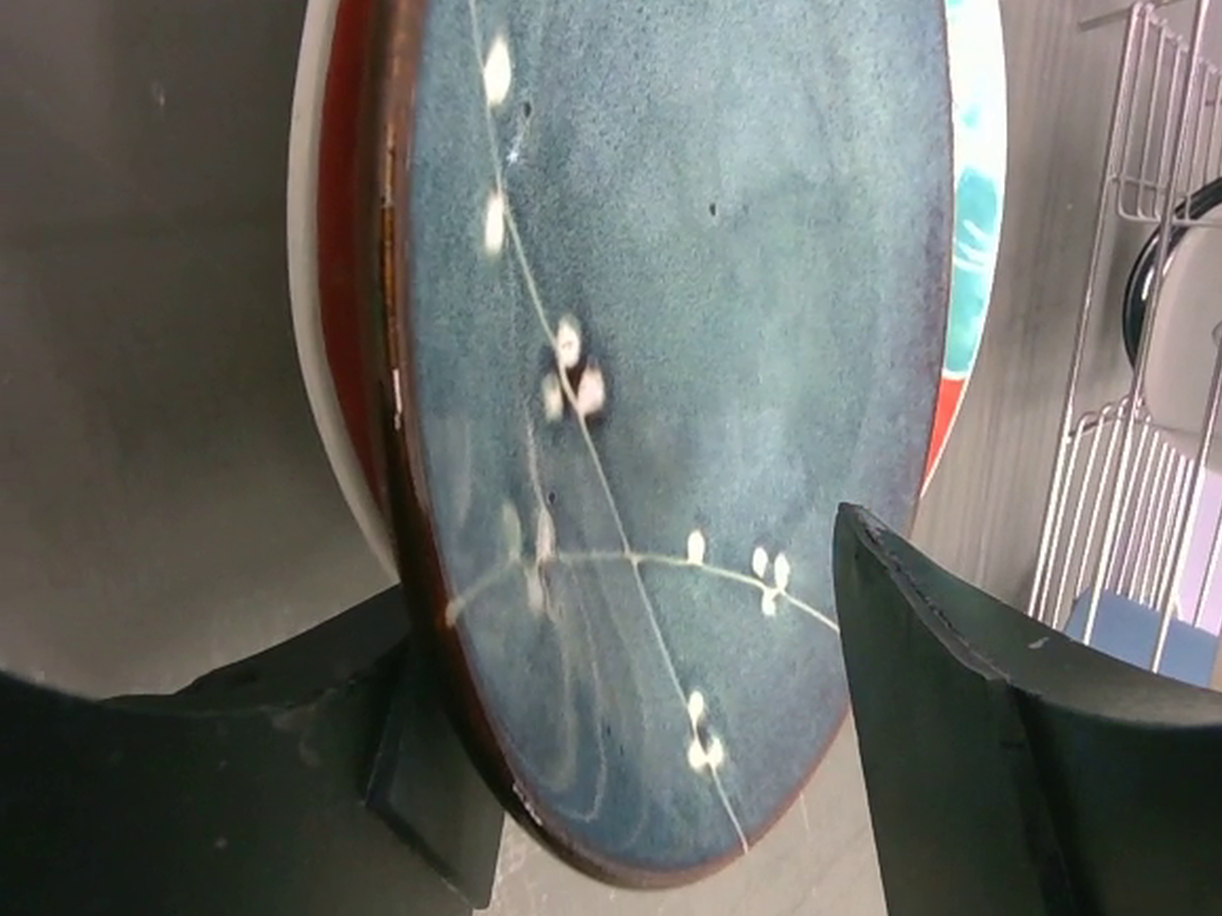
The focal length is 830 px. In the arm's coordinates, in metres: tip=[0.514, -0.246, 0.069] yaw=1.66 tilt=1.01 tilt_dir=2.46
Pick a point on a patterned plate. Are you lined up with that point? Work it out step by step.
Patterned plate: at (969, 165)
Where the gripper would land if lowered straight down: (639, 511)
Offset right in the picture ≈ 0.141 m
Offset up in the picture ≈ 0.072 m
Picture right, in the arm's axes = (cos(yaw), sin(yaw)) = (cos(1.66), sin(1.66)) = (-0.089, 0.996)
Picture up, in the arm's axes = (-sin(yaw), cos(yaw)) = (-0.996, -0.089)
Move = offset right × picture right + offset up × picture up = 0.141 × (-0.089, 0.996) + 0.072 × (-0.996, -0.089) = (-0.084, 0.134) m
Goal = tip + move = (0.514, -0.246) + (-0.084, 0.134) = (0.430, -0.112) m
Length of the move = √((-0.084)² + 0.134²) = 0.158 m
Lined up (within 0.02 m)? 0.158 ≥ 0.02, so no
